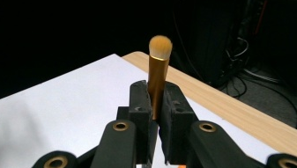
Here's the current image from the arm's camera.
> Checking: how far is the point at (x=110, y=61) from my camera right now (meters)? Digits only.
0.60
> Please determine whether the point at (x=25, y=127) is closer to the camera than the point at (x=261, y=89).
yes
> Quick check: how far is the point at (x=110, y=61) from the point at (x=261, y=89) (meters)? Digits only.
1.39
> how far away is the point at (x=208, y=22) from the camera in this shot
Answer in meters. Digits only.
1.35
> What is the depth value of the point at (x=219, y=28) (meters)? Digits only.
1.32
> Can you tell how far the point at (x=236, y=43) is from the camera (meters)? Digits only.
1.56
